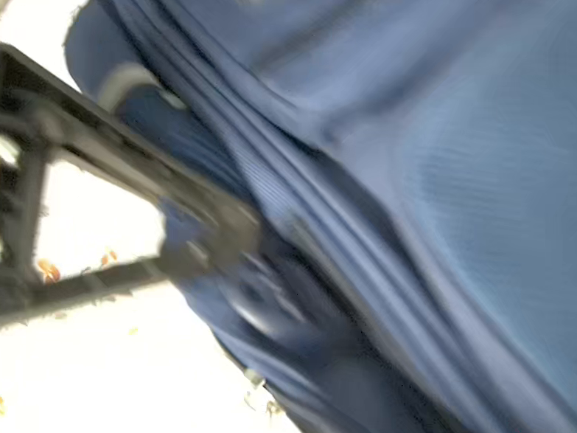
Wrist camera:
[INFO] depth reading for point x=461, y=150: 11.2 centimetres
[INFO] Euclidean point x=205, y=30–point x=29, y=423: 22.3 centimetres
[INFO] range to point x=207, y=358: 24.0 centimetres
